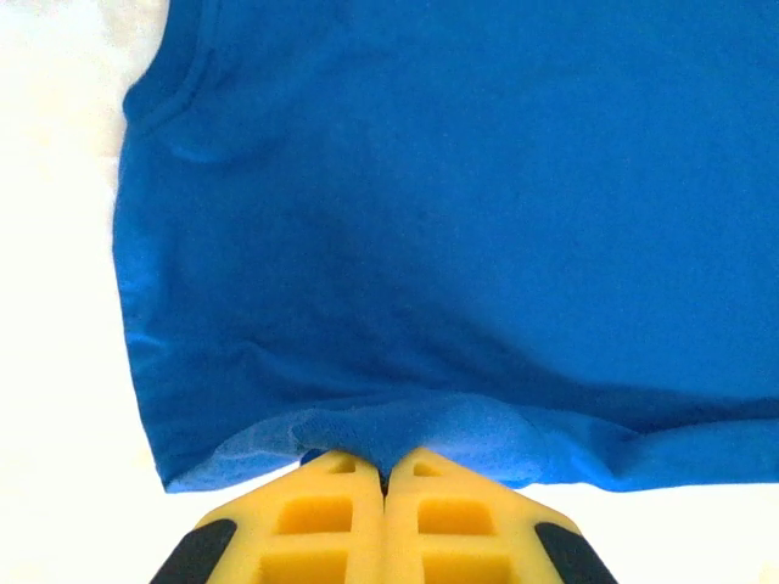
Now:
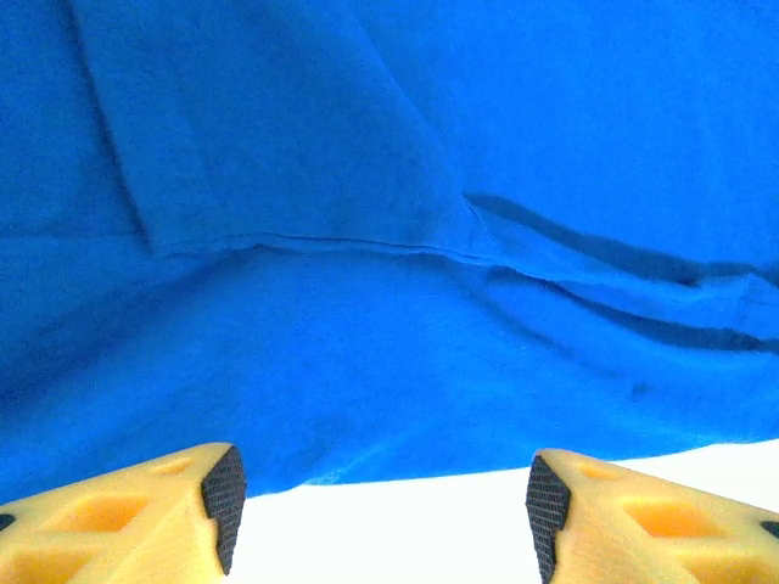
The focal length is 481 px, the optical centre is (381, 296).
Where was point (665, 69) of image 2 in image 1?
[697, 110]
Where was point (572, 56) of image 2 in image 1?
[622, 103]
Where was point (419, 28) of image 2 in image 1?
[523, 90]
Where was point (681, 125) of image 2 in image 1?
[711, 147]
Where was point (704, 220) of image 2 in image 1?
[733, 215]
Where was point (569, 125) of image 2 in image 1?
[618, 145]
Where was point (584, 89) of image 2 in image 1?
[631, 122]
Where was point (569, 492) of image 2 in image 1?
on the gripper
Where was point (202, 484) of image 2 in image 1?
on the gripper
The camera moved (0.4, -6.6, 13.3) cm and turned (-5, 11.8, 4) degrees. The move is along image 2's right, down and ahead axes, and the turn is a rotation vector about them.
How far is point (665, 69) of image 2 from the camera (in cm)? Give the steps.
Same point in image 1: (697, 110)
Lens distortion: small
Without the rotation = (697, 110) rotated by (5, -11.8, -4) degrees = (566, 65)
Parallax in x = 566 - 665 = -99 px
Pixels from centre = 566 - 381 = 185 px
Depth = (focal length * move right - pixels from centre * move ahead) / parallax = (481 * 0.4 - 185 * 13.3) / (-99) = (192.4 - 2460.5) / (-99) = -2268.1 / (-99) = 22.9 cm
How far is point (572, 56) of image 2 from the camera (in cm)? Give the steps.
Same point in image 1: (622, 103)
Lens distortion: small
Without the rotation = (622, 103) rotated by (5, -11.8, -4) degrees = (501, 56)
Parallax in x = 501 - 572 = -71 px
Pixels from centre = 501 - 381 = 120 px
Depth = (focal length * move right - pixels from centre * move ahead) / parallax = (481 * 0.4 - 120 * 13.3) / (-71) = (192.4 - 1596) / (-71) = -1403.6 / (-71) = 19.8 cm
